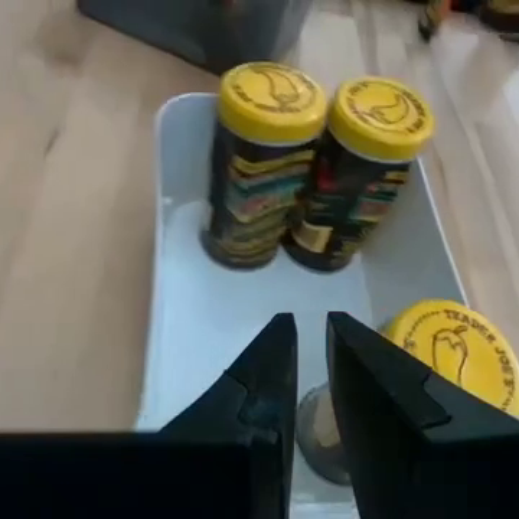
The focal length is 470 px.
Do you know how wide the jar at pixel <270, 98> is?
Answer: Just about 5 centimeters.
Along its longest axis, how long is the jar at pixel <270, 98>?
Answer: Probably 11 centimeters.
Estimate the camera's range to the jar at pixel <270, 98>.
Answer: Approximately 20 centimeters.
